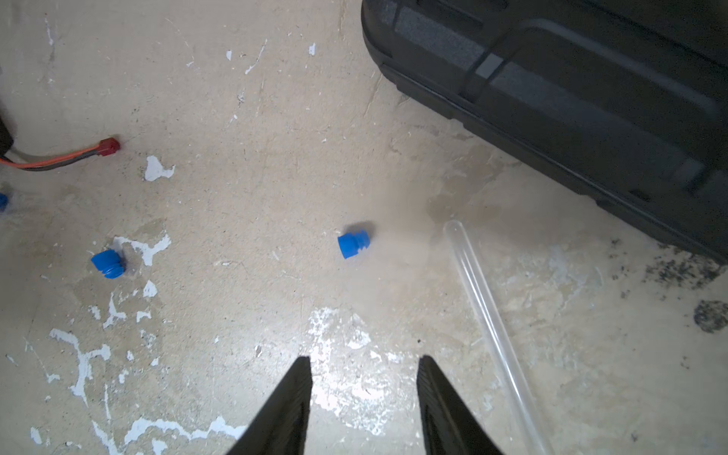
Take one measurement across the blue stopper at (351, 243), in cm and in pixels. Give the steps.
Real span: about 2.1 cm
Opposite edges: (340, 248), (368, 237)
Span in the image = sqrt((368 - 340)^2 + (248 - 237)^2) = 30 px
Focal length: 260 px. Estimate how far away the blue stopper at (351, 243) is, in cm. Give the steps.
Distance from the camera = focal length * real span / span in the image = 260 * 2.1 / 30 = 18.2 cm
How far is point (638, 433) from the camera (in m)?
0.159
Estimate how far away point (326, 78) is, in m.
0.194
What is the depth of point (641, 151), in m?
0.104
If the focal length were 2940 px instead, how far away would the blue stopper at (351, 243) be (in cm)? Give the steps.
Distance from the camera = focal length * real span / span in the image = 2940 * 2.1 / 30 = 205.8 cm
